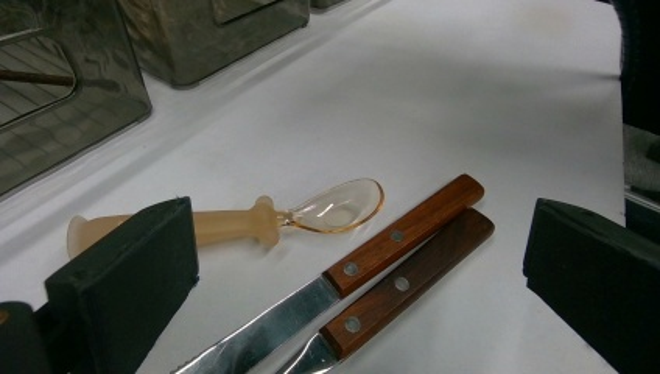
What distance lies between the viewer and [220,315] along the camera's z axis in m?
0.131

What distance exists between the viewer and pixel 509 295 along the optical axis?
0.150m

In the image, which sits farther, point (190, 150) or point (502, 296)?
point (190, 150)

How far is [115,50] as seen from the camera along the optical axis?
16.6 cm

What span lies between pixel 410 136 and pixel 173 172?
0.142 metres

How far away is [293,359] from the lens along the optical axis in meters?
0.119

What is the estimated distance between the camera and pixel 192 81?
8.80 inches

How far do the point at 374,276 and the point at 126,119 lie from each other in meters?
0.161

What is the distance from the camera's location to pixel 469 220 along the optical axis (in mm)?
163

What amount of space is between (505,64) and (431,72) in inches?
3.11

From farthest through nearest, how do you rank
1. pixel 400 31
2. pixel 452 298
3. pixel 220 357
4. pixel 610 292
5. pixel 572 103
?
pixel 400 31 > pixel 572 103 > pixel 452 298 > pixel 220 357 > pixel 610 292

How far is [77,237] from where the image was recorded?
124 mm

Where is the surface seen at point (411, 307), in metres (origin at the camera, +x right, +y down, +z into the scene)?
(0.034, 0.051, 0.142)

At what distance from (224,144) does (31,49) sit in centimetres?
9.0

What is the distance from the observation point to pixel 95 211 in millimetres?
156

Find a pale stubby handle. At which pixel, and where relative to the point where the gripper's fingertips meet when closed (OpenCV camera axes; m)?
(266, 223), offset (-0.037, 0.008, 0.035)

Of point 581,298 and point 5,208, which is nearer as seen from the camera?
point 581,298

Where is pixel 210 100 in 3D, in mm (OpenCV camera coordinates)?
(-78, -57, 220)
